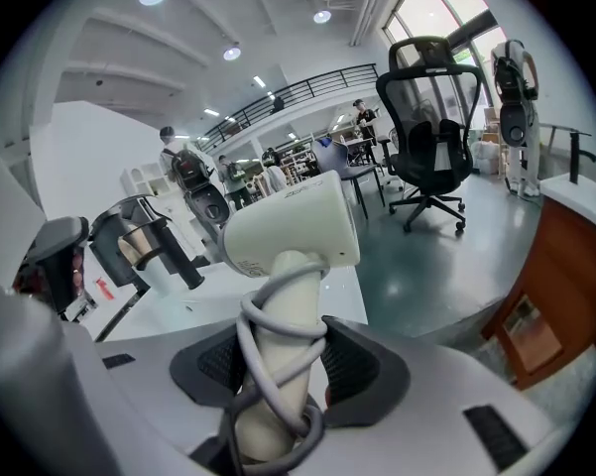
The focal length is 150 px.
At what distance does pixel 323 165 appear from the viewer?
140.3cm

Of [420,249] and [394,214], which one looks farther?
[394,214]

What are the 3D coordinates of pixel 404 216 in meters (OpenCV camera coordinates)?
(0.899, -0.183, 1.117)

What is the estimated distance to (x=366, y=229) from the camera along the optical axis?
3.860 feet

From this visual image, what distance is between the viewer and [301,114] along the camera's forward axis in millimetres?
4391

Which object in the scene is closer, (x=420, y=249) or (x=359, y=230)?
(x=420, y=249)

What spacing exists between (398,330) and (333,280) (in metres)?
0.541

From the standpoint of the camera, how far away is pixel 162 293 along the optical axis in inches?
12.35

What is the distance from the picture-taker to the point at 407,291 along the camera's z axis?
600mm

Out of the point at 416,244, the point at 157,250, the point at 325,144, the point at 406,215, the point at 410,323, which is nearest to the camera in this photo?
the point at 157,250

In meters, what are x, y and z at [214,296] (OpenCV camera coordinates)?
(-0.164, 0.115, 0.259)

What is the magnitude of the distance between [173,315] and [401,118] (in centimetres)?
114.7

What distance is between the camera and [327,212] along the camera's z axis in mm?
84

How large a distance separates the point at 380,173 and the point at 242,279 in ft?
10.623

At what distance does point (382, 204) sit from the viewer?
1458 millimetres

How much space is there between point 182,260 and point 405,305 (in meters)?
0.818

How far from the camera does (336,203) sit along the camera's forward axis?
0.082 m
